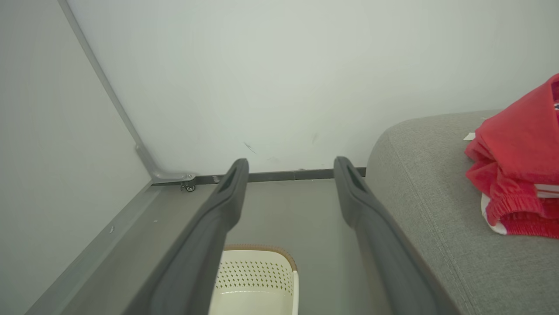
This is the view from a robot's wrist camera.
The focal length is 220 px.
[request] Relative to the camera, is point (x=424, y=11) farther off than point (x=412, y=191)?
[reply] Yes.
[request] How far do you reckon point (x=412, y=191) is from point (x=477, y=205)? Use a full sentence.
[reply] Between point (x=412, y=191) and point (x=477, y=205), the distance is 86mm.
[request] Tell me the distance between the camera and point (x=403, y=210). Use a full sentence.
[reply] The image puts point (x=403, y=210) at a depth of 337mm.
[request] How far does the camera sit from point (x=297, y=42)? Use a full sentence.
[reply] In this image, the depth of point (x=297, y=42) is roughly 638mm.
